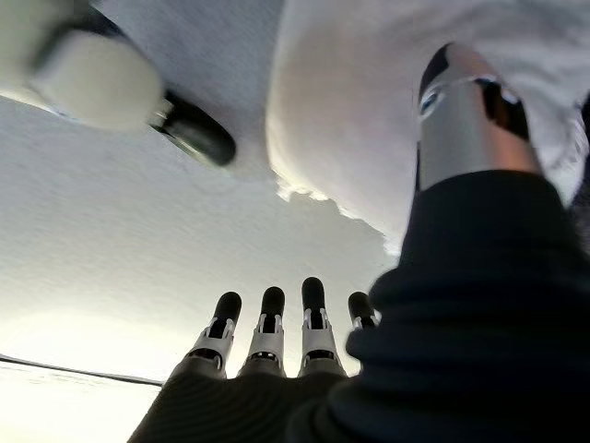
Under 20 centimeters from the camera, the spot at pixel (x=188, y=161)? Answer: no
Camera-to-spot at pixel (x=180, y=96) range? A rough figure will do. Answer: 42 centimeters, roughly.
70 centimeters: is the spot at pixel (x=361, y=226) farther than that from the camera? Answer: no
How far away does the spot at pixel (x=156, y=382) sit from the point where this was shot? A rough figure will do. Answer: I'd estimate 57 centimeters.
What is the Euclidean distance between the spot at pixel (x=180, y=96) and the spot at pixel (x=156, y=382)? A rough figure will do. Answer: Best guess: 54 centimeters.
